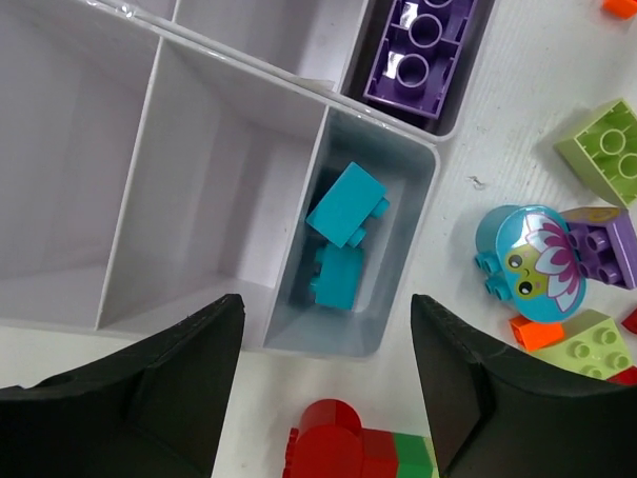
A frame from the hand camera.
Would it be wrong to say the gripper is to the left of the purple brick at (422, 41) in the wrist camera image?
no
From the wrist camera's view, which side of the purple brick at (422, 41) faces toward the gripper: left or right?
left
